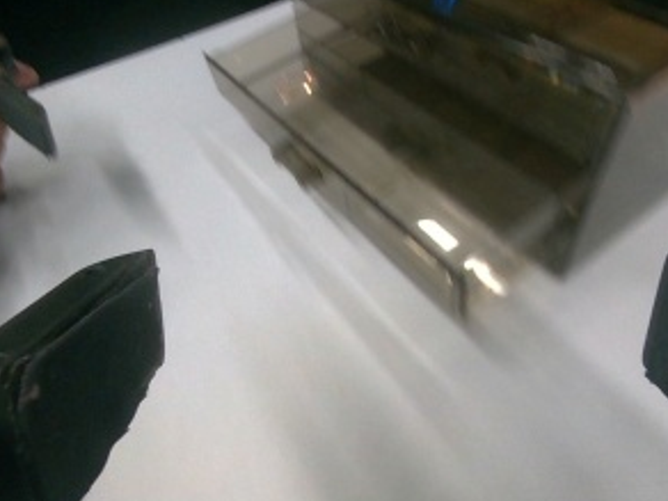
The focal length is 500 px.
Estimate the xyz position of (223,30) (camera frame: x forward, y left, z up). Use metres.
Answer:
(0.462, 0.103, 0.205)

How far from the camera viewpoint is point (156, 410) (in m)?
0.229

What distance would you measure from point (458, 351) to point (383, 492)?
0.070 metres

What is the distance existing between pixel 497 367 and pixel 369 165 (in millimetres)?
150

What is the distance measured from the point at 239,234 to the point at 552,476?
199 millimetres

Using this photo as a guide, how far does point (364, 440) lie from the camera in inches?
8.21

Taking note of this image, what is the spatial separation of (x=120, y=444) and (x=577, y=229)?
222 mm

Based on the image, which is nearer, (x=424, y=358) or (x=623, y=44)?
(x=424, y=358)

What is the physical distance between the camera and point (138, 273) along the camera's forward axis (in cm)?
8.2

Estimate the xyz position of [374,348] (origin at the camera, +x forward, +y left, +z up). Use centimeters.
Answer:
(23.5, -1.9, -4.6)

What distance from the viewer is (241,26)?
0.465m

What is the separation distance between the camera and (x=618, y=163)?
0.636 ft

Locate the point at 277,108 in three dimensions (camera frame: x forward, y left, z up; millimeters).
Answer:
(357, 40, 102)

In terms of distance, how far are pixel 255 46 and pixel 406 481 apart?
0.268 metres

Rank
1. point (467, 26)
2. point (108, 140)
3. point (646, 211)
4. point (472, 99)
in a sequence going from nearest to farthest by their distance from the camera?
point (467, 26)
point (472, 99)
point (646, 211)
point (108, 140)

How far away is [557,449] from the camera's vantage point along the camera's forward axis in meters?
0.196

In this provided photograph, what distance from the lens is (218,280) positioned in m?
0.273

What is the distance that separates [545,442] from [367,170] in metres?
0.183

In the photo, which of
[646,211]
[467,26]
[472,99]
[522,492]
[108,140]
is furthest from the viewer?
[108,140]

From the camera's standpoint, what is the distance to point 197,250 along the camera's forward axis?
11.38 inches

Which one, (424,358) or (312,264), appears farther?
(312,264)

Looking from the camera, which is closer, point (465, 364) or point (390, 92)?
point (465, 364)

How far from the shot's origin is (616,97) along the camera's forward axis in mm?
168
